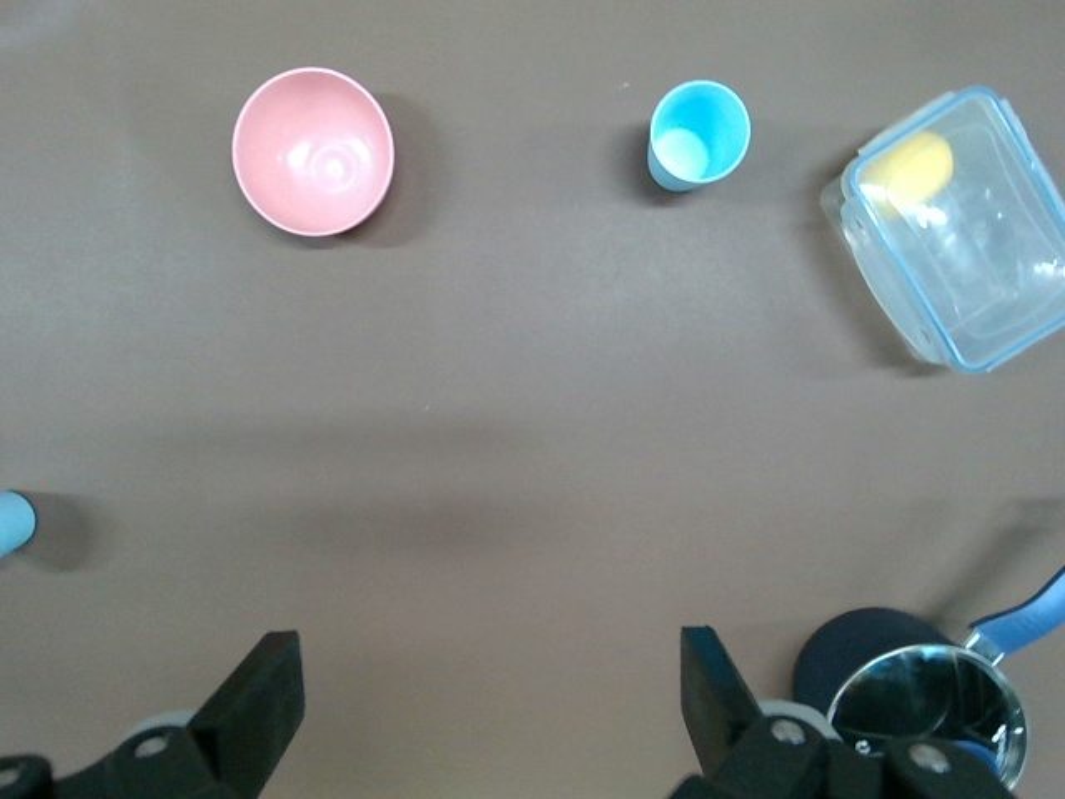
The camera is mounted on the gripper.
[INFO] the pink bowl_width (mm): 137
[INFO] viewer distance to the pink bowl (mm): 577
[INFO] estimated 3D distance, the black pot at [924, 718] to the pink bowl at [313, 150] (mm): 762
